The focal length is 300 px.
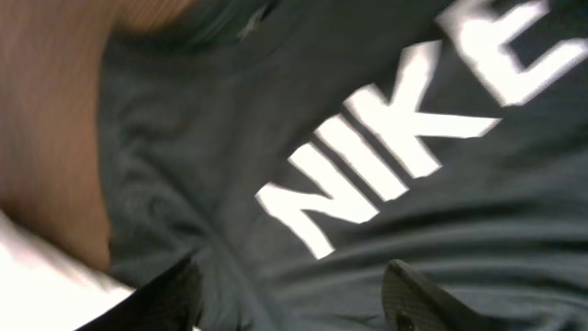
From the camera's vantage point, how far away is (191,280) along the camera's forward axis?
8.9 cm

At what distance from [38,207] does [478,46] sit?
0.42m

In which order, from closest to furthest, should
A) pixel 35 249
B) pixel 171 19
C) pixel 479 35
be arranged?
1. pixel 479 35
2. pixel 171 19
3. pixel 35 249

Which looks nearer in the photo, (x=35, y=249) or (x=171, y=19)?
(x=171, y=19)

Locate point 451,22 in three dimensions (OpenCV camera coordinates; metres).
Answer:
(0.103, -0.091, 0.190)

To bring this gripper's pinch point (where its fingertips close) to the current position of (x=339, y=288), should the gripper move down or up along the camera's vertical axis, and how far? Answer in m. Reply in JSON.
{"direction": "down", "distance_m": 0.082}

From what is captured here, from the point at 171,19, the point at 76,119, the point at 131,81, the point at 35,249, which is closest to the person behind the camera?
the point at 171,19

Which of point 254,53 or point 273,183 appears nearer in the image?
point 254,53

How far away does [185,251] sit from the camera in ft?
0.97

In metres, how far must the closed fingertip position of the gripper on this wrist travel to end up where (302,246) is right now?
0.18

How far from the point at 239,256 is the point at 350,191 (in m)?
0.13

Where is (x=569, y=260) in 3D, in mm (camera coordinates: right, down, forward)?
(218, 76, 232)

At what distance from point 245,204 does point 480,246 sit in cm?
19.9

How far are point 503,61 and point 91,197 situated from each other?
1.199 ft

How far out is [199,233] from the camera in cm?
28.6

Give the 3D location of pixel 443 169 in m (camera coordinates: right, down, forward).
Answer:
(0.115, 0.004, 0.224)

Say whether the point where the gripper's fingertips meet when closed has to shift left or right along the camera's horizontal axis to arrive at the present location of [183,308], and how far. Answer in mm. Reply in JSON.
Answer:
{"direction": "left", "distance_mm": 29}

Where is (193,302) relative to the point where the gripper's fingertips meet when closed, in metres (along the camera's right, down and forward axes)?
(-0.030, 0.007, -0.005)

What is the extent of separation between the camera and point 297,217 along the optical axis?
0.26 meters

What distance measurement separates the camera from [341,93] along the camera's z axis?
21.7 cm

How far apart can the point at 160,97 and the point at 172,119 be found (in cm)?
1.9

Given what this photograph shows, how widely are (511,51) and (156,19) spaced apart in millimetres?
247

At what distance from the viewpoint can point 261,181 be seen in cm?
25.4

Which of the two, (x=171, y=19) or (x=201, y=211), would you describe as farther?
(x=201, y=211)

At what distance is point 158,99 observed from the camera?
24.5 cm

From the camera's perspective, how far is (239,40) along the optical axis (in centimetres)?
21.6

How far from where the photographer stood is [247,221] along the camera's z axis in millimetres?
271
